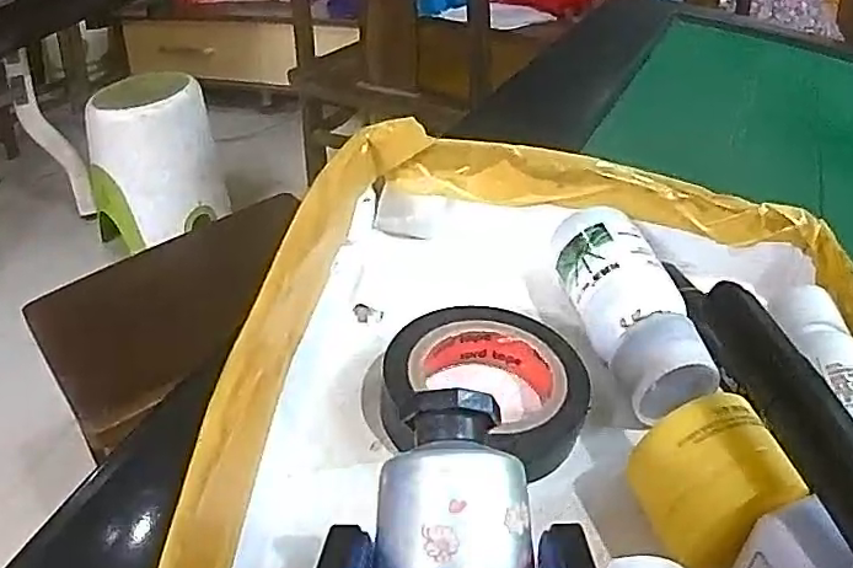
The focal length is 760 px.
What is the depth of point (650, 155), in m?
0.38
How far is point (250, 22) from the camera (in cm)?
208.0
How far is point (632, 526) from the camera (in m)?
0.19
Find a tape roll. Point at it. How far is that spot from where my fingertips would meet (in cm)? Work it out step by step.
Where the fingertips would meet: at (448, 551), depth ~ 13.1 cm
Tape roll: at (513, 357), depth ~ 22.1 cm
Ahead = object depth - fingertip depth = 22.1 - 13.1 = 9.0 cm
Right of the fingertips ~ 1.9 cm
Down from the fingertips ~ -3.4 cm
Distance = sqrt(ahead**2 + right**2 + down**2) = sqrt(9.0**2 + 1.9**2 + (-3.4)**2) = 9.8 cm
